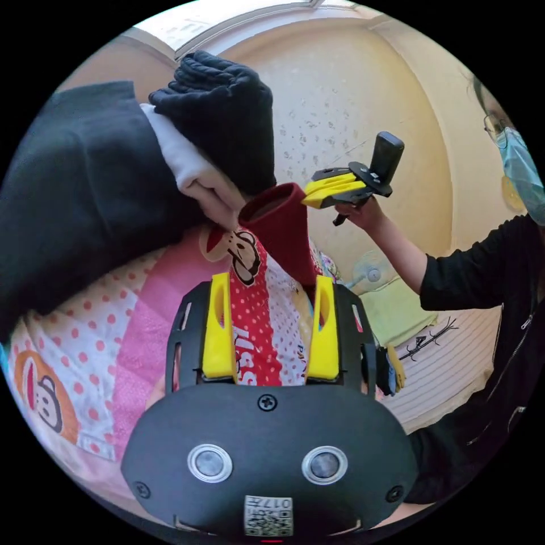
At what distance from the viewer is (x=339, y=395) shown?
0.158 feet

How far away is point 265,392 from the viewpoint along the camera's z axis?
5.1 cm
